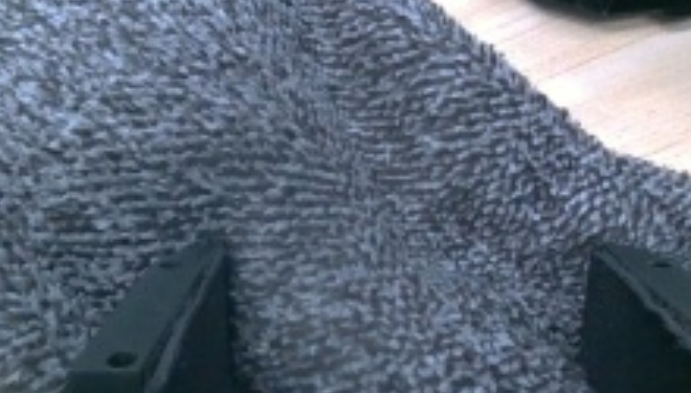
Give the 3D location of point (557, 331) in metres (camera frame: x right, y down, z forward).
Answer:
(0.030, 0.019, 0.095)

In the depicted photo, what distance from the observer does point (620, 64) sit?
0.154 m

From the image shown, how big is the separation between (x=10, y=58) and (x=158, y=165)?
0.092 feet

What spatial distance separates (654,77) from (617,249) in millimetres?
79

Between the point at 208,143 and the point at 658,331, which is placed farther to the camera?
the point at 208,143

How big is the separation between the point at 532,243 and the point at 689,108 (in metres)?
0.072

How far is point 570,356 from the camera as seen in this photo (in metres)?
0.093

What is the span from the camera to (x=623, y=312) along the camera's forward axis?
8.3cm

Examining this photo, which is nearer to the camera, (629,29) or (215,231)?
(215,231)

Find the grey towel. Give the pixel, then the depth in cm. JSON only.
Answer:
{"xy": [306, 237], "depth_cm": 9.5}

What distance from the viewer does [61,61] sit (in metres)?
0.099

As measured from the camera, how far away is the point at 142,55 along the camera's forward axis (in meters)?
0.101

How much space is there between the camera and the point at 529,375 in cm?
8.9

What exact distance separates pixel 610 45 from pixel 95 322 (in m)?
0.127

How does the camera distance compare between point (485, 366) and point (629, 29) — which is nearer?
point (485, 366)

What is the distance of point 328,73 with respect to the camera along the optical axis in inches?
4.41

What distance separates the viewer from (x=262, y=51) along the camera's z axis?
10.6cm

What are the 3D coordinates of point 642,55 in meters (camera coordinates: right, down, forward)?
(0.067, -0.032, 0.156)
